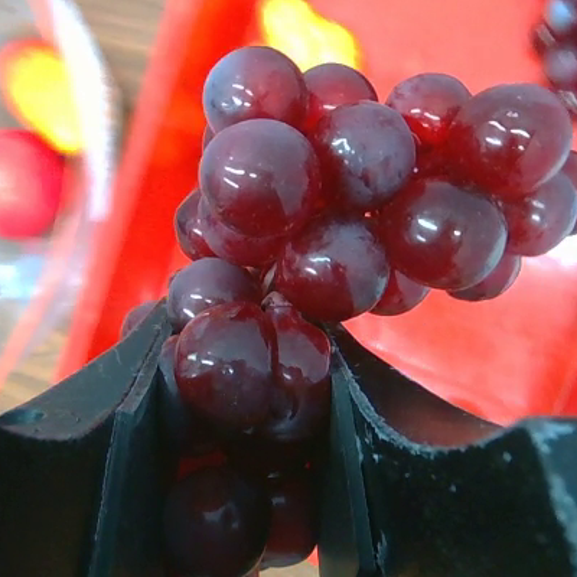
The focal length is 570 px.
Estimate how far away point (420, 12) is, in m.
0.35
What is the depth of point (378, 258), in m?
0.10
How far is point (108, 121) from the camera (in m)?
0.42
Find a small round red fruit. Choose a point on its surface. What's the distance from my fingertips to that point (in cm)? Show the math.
Where the fingertips would meet: pixel (244, 308), depth ~ 14.9 cm
Small round red fruit: pixel (12, 173), depth ~ 37.7 cm
Ahead = object depth - fingertip depth = 37.7 - 14.9 = 22.8 cm
Right of the fingertips ~ -15.7 cm
Down from the fingertips ~ -6.2 cm
Total distance = sqrt(ahead**2 + right**2 + down**2) = sqrt(22.8**2 + (-15.7)**2 + (-6.2)**2) = 28.4 cm
